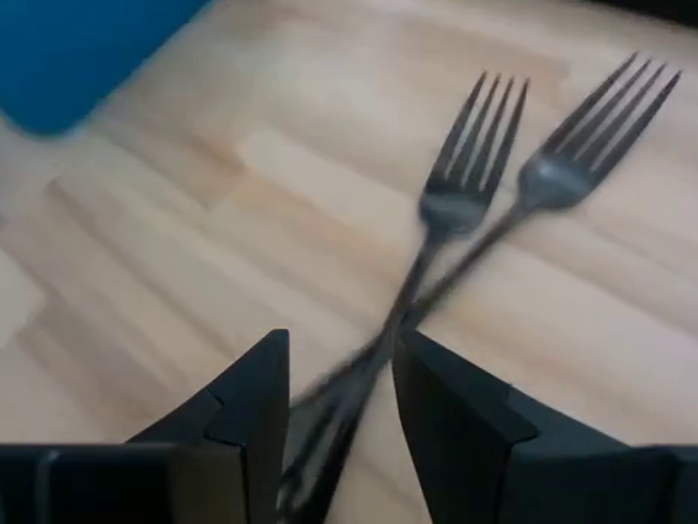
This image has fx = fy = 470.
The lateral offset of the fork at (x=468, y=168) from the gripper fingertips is six centimetres right.
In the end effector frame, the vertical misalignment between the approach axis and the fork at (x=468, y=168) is three centimetres up.
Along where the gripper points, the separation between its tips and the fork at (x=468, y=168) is nine centimetres.
